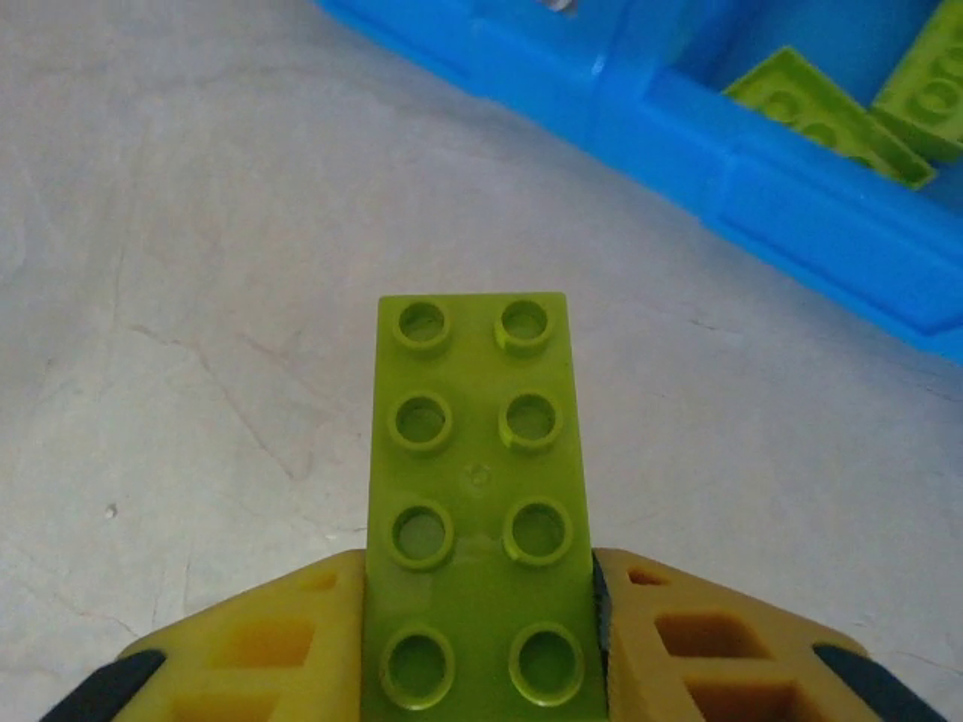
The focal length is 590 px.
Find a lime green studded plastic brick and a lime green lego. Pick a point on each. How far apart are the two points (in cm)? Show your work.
Lime green studded plastic brick: at (479, 612), depth ≈ 7.7 cm
Lime green lego: at (921, 101), depth ≈ 18.7 cm
Offset in the image plane ≈ 18.4 cm
Depth offset = 18.7 - 7.7 = 11.0 cm
Distance = √(offset in the image plane² + depth offset²) = √(18.4² + 11.0²) = 21.4 cm
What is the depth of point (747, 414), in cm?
18.4
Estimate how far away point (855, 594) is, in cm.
16.8
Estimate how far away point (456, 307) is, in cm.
9.6
